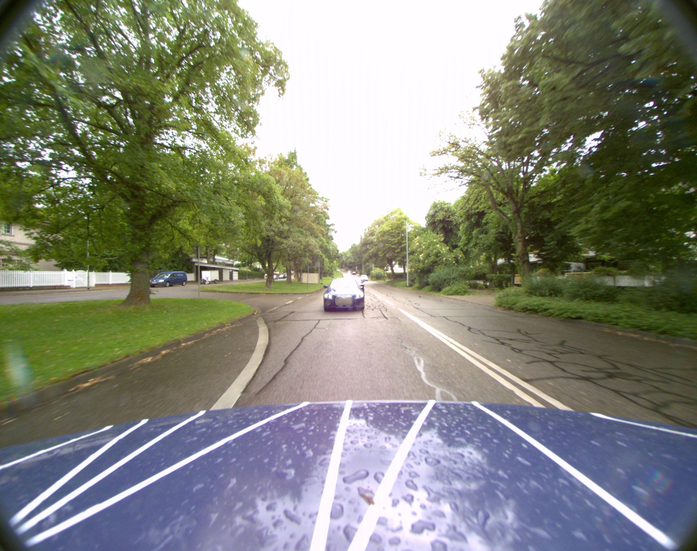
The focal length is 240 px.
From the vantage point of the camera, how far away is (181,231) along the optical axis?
43.4ft

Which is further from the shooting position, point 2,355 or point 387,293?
point 387,293

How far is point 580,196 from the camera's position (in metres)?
10.1

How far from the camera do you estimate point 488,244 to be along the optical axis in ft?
61.9

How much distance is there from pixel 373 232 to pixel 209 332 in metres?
36.5

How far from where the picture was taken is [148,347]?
556 centimetres

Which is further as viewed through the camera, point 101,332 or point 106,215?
point 106,215

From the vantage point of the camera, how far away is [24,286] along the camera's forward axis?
18.7 metres

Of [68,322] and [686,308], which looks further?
[68,322]

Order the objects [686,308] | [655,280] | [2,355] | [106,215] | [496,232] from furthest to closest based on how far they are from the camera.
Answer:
[496,232] → [106,215] → [655,280] → [686,308] → [2,355]

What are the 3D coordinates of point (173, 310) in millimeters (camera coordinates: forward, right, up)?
(10057, -7228, -1326)

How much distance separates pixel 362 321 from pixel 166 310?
7836 millimetres

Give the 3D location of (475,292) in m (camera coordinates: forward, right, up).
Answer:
(20.83, 10.65, -1.23)

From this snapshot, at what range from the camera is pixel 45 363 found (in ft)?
14.9

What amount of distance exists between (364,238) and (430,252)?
23.7 m

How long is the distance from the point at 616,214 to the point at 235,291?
881 inches

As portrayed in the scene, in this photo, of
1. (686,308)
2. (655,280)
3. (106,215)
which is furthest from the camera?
(106,215)

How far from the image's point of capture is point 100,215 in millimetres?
11871

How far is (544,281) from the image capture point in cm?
1059

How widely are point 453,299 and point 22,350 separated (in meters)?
17.7

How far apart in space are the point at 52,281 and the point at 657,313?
3599 centimetres

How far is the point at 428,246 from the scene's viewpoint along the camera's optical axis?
76.1ft

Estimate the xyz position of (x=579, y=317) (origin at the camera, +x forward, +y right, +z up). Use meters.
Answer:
(7.75, 7.27, -1.24)
